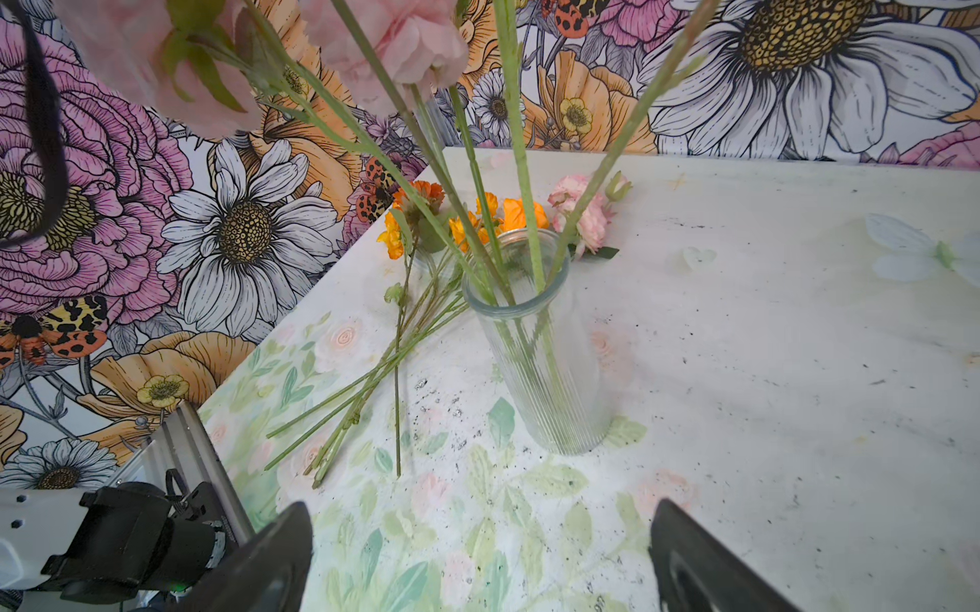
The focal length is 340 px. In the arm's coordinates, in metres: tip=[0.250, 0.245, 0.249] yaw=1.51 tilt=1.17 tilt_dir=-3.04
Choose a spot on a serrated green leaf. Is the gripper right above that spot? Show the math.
Serrated green leaf: pixel (501, 413)
Spot straight below the gripper: (587, 579)
Offset right in the picture: about -0.064 m
Offset up in the picture: about 0.143 m
Picture right, in the arm's axes = (cos(yaw), sin(yaw)) = (cos(1.51), sin(1.51)) = (0.061, 0.998)
Picture up, in the arm's axes = (-sin(yaw), cos(yaw)) = (-0.998, 0.061)
Move = offset right * picture right + offset up * picture up = -0.064 * (0.061, 0.998) + 0.143 * (-0.998, 0.061) = (-0.147, -0.055) m
Goal = tip + move = (0.250, 0.245) + (-0.147, -0.055) = (0.103, 0.190) m
Length of the move = sqrt((-0.147)^2 + (-0.055)^2) = 0.157 m
Lined up (within 0.02 m)? 0.157 >= 0.02, so no
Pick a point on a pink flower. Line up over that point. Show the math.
Pink flower: pixel (410, 28)
Spot straight below the gripper: (587, 579)
Offset right in the picture: about -0.003 m
Offset up in the picture: about 0.166 m
Picture right, in the arm's axes = (cos(yaw), sin(yaw)) = (cos(1.51), sin(1.51)) = (0.061, 0.998)
Picture up, in the arm's axes = (-sin(yaw), cos(yaw)) = (-0.998, 0.061)
Move = offset right * picture right + offset up * picture up = -0.003 * (0.061, 0.998) + 0.166 * (-0.998, 0.061) = (-0.166, 0.007) m
Goal = tip + move = (0.250, 0.245) + (-0.166, 0.007) = (0.084, 0.252) m
Length of the move = sqrt((-0.166)^2 + 0.007^2) = 0.166 m
Lined up before the move (within 0.02 m)? 0.166 >= 0.02, so no
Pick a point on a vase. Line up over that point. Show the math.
Vase: pixel (542, 349)
Spot straight below the gripper: (587, 579)
Offset right in the picture: about 0.013 m, ignoring height (the point only appears left of the landing spot because of the viewpoint)
Offset up in the picture: about 0.104 m
Picture right, in the arm's axes = (cos(yaw), sin(yaw)) = (cos(1.51), sin(1.51)) = (0.061, 0.998)
Picture up, in the arm's axes = (-sin(yaw), cos(yaw)) = (-0.998, 0.061)
Move = offset right * picture right + offset up * picture up = 0.013 * (0.061, 0.998) + 0.104 * (-0.998, 0.061) = (-0.103, 0.019) m
Goal = tip + move = (0.250, 0.245) + (-0.103, 0.019) = (0.147, 0.264) m
Length of the move = sqrt((-0.103)^2 + 0.019^2) = 0.105 m
Lined up before the move (within 0.02 m)? 0.105 >= 0.02, so no
